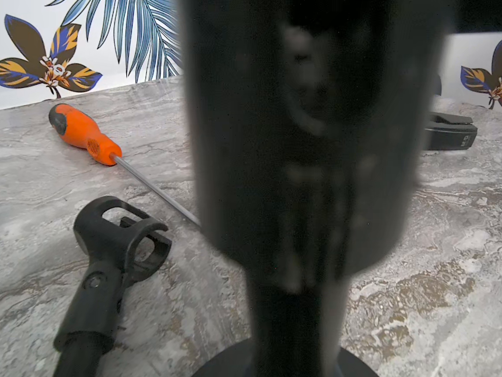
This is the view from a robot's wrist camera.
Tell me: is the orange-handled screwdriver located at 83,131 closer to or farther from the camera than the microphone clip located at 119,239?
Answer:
farther
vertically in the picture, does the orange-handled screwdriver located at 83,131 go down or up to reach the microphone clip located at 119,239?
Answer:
down
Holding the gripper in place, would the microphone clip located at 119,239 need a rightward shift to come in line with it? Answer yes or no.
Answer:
Yes.
